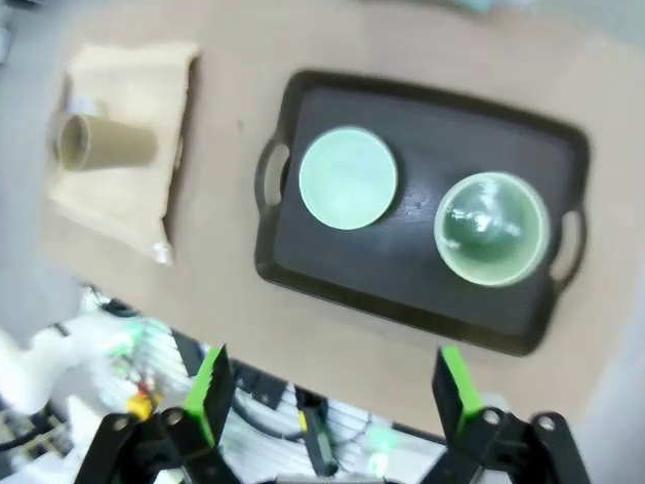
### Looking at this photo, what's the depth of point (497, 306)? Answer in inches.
16.6

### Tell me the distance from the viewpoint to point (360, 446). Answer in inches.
26.4

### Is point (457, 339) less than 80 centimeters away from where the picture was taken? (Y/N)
Y

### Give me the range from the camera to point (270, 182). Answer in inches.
19.6

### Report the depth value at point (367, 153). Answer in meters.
0.414

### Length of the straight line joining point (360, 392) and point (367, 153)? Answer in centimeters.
32.8

